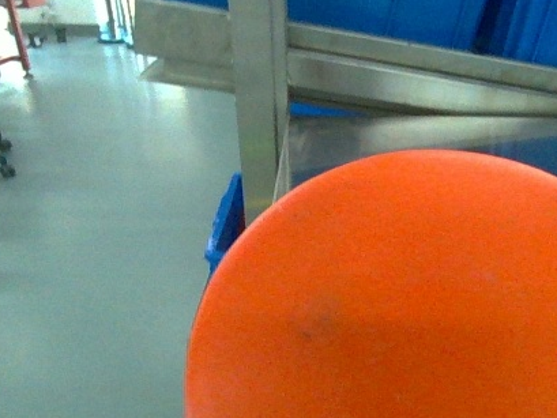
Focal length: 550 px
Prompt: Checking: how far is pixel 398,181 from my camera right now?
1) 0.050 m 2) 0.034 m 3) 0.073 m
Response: 3)

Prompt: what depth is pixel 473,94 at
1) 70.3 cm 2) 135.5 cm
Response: 1)

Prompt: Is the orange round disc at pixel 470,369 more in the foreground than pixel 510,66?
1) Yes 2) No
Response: 1)

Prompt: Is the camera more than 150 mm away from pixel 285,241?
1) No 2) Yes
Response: 1)

